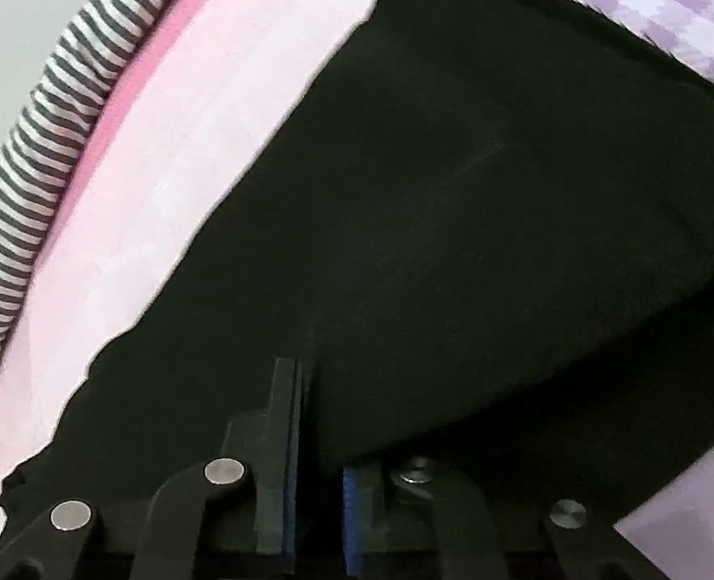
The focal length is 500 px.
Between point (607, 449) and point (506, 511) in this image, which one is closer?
point (506, 511)

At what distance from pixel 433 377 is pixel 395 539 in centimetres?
4.9

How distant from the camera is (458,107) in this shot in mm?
151

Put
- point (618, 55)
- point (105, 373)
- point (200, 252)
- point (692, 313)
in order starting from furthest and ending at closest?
point (105, 373) > point (200, 252) > point (618, 55) > point (692, 313)

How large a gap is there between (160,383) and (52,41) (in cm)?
48.6

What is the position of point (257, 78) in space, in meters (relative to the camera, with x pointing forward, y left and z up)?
(0.262, 0.056, 0.121)

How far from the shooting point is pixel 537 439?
118 millimetres

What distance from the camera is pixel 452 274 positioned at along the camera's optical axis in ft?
0.408

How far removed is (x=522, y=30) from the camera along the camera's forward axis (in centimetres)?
14.5

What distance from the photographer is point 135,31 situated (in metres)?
0.391

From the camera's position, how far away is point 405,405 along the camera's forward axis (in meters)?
0.112

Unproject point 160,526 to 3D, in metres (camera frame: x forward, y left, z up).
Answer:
(0.066, 0.029, -0.037)

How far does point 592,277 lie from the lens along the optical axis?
0.105m

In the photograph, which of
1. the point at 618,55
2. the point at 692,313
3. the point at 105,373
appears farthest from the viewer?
the point at 105,373

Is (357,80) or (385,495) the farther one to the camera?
(357,80)

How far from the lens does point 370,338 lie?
0.131 meters

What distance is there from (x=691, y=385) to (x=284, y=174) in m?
0.161

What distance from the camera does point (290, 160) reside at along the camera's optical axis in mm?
192

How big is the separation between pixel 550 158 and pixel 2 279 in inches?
21.68

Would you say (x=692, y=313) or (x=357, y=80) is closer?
(x=692, y=313)

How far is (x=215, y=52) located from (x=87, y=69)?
18.8 centimetres

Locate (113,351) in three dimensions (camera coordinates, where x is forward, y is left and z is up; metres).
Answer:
(0.245, 0.131, -0.035)

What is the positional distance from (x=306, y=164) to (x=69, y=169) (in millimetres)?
389
